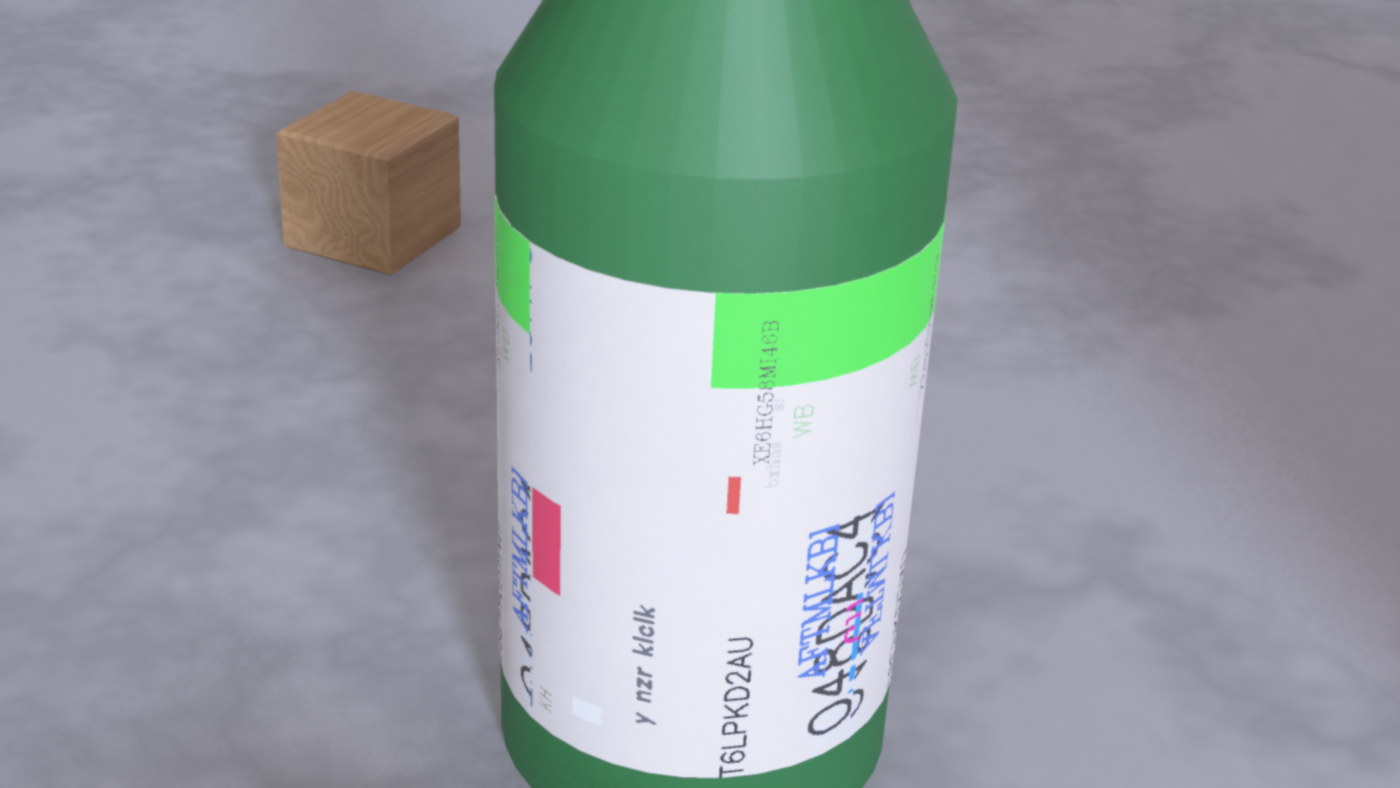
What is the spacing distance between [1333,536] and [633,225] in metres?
0.199

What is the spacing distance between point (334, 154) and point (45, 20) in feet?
0.672

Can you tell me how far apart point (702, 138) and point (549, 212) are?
0.026m

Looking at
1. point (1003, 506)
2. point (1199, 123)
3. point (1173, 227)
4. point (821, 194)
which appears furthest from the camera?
point (1199, 123)

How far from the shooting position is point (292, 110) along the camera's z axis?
55.6 cm

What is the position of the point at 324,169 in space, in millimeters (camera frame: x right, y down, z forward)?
(-90, -54, 461)

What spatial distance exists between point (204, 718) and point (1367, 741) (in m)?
0.199

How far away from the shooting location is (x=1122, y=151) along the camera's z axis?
0.556m

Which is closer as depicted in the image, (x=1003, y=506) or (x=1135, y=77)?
(x=1003, y=506)

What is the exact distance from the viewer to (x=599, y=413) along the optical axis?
267 millimetres

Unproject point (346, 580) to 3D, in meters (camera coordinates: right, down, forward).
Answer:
(-0.066, 0.035, 0.360)

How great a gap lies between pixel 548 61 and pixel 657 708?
0.098 meters

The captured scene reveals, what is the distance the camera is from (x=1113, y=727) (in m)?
0.332

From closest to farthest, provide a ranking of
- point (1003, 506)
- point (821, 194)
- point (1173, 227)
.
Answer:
1. point (821, 194)
2. point (1003, 506)
3. point (1173, 227)

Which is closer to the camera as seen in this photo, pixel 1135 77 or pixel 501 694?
pixel 501 694

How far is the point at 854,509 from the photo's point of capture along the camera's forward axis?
279 mm

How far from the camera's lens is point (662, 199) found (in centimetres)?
24.7

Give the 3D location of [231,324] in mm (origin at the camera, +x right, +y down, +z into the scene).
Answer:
(-108, -16, 443)

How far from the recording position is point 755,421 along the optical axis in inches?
10.36

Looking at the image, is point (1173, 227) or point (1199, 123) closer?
point (1173, 227)

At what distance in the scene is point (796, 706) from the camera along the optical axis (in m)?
0.292

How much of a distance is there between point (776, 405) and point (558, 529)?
41 millimetres

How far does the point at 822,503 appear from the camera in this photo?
0.274m
